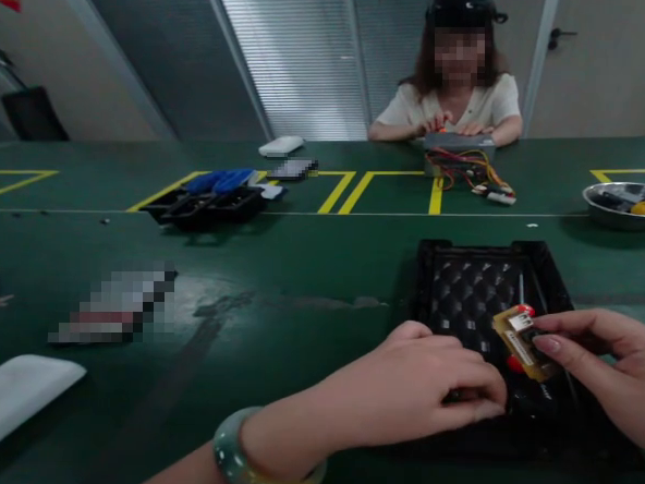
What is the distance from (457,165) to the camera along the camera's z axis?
72.3 cm

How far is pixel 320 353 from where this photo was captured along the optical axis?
352mm

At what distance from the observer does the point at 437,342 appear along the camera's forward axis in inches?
9.08

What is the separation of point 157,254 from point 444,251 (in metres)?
0.45

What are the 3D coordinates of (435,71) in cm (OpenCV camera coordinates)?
(35.2, -67.1, 110.8)

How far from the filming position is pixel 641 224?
0.47m

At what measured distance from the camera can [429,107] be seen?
1.23 meters

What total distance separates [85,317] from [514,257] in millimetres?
573

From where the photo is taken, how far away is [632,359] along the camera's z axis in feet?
0.48

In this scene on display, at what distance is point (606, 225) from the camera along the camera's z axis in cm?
48.7

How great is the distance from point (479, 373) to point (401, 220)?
0.46m

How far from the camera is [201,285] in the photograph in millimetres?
534

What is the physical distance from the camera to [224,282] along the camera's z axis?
53.0cm

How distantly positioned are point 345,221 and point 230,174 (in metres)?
0.28

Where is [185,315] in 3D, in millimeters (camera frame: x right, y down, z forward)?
(-167, 126, 474)

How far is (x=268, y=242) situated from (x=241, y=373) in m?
0.33

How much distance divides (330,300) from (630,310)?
36.6 centimetres

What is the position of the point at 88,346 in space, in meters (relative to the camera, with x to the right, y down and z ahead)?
(-0.269, 0.170, 0.468)
